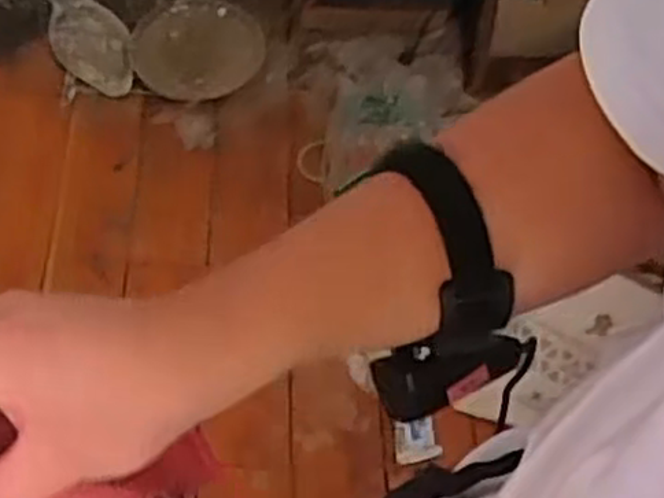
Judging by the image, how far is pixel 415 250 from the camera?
40.8 cm

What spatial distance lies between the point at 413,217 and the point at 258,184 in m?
1.578

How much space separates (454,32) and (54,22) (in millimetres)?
898

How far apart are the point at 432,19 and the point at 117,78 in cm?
67.4

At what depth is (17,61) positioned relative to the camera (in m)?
2.139

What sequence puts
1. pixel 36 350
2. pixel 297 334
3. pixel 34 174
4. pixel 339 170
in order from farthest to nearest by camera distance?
pixel 34 174 → pixel 339 170 → pixel 297 334 → pixel 36 350

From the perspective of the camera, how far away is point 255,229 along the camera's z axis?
1967 millimetres

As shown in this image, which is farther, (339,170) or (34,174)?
(34,174)

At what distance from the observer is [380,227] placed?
407 mm

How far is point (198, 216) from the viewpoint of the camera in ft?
6.263

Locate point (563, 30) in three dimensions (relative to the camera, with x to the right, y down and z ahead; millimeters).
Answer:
(466, -443, 1987)

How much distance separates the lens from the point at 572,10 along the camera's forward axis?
1964mm

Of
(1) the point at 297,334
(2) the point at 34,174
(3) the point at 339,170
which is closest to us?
(1) the point at 297,334

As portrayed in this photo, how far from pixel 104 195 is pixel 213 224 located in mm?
251

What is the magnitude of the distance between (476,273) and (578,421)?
0.252 feet

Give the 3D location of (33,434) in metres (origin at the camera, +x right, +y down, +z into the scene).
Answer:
(-0.119, 0.074, 0.352)

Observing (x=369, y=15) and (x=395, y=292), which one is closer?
(x=395, y=292)

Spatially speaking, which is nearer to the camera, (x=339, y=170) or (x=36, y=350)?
(x=36, y=350)

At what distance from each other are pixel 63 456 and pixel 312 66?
70.37 inches

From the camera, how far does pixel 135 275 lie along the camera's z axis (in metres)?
1.831

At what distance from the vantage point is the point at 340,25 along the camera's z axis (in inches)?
79.33

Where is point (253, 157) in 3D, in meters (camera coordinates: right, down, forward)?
(-0.169, -0.195, 1.963)

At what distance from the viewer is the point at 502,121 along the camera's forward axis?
0.432 metres
